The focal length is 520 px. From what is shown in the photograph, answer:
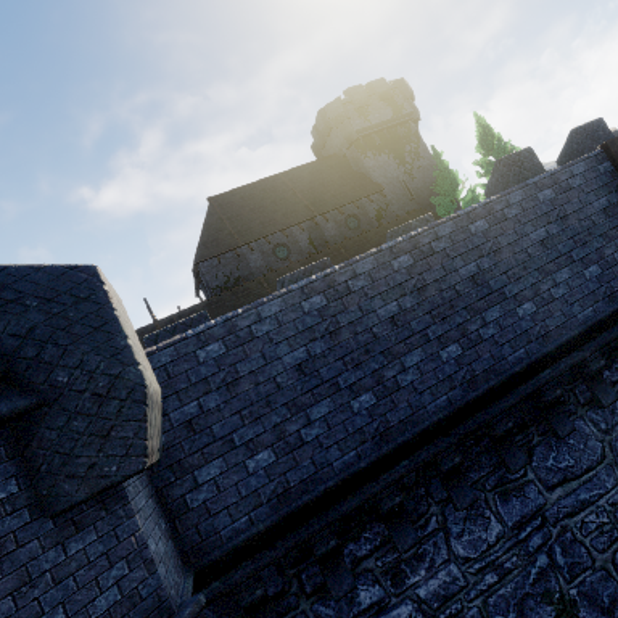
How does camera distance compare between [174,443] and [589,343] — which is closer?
[174,443]

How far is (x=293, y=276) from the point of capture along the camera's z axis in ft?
38.6

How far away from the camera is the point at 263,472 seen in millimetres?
6696

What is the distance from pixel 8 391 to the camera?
434 cm

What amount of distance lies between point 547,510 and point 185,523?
5.17 meters

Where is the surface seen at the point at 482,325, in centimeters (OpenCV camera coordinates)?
(264, 23, 762)

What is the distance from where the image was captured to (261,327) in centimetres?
706

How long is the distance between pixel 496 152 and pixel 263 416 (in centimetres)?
3392

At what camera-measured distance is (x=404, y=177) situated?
40091 millimetres

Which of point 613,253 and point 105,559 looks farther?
point 613,253

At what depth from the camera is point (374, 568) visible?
23.5 feet

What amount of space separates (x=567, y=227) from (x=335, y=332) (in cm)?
447

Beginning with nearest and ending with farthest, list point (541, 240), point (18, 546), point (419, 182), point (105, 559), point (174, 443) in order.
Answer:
point (18, 546) < point (105, 559) < point (174, 443) < point (541, 240) < point (419, 182)

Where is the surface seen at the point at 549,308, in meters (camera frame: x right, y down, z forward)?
(3.84, -0.03, 7.89)

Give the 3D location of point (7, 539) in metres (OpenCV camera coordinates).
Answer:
(-2.09, 1.59, 4.04)

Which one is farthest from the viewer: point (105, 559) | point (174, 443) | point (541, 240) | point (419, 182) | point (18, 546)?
point (419, 182)

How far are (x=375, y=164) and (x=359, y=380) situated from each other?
1399 inches

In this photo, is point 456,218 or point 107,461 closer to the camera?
point 107,461

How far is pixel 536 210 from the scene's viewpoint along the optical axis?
8.24 m

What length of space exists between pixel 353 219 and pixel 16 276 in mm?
35419

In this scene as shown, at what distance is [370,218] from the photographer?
38737 mm

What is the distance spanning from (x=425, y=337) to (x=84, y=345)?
459 cm

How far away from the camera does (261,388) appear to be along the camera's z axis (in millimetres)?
6895
